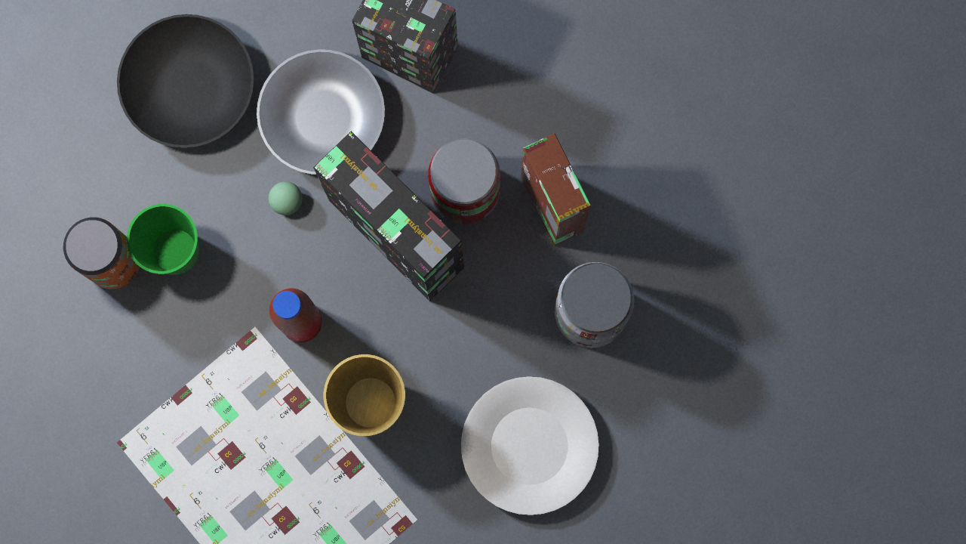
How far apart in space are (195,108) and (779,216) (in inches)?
27.99

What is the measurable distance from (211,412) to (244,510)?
0.394ft

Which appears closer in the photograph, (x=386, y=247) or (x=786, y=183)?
(x=386, y=247)

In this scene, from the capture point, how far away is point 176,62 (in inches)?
88.27

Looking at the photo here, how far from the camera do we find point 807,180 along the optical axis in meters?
2.22

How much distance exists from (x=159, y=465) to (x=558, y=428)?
46.8 centimetres

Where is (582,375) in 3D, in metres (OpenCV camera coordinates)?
(0.118, 0.122, 2.188)

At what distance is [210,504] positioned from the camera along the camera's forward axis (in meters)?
2.17

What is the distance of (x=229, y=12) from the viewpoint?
2.25 meters

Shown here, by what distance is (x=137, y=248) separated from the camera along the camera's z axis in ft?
7.05

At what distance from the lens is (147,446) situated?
2178 mm

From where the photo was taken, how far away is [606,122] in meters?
2.23

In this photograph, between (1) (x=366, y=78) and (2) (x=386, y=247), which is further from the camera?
(1) (x=366, y=78)

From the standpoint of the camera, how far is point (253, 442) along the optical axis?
2179 millimetres

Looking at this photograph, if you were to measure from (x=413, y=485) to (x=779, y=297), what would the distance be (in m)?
0.49

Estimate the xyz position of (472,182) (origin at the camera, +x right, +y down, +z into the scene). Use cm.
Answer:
(-1.2, -10.1, 210.4)

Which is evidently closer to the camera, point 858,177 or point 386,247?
point 386,247
